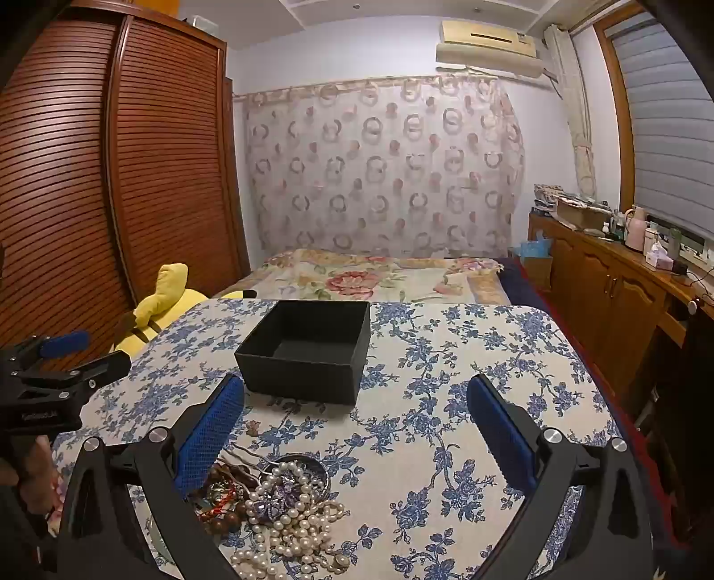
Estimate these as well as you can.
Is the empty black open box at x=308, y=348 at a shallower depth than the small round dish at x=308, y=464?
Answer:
No.
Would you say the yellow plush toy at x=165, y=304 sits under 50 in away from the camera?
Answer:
Yes.
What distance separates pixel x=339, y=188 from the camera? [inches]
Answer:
Depth: 82.6 in.
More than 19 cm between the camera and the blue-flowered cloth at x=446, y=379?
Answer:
Yes.
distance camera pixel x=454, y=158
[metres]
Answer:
The camera is 1.837 m from pixel x=454, y=158.
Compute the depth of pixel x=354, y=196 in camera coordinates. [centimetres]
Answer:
The camera is 211.4 cm from pixel x=354, y=196.
